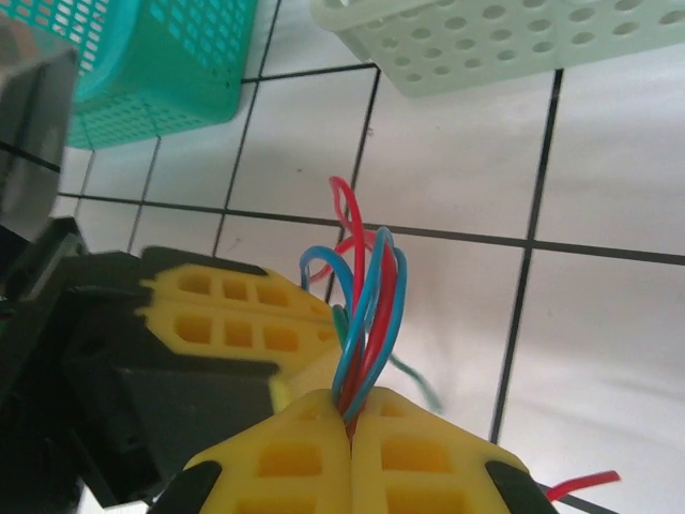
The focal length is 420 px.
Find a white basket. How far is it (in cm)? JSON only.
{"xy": [434, 47], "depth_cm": 18.5}
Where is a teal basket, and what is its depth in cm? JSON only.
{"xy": [163, 61], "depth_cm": 23.5}
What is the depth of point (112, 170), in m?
0.379
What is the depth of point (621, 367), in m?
0.164
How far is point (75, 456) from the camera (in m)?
0.103
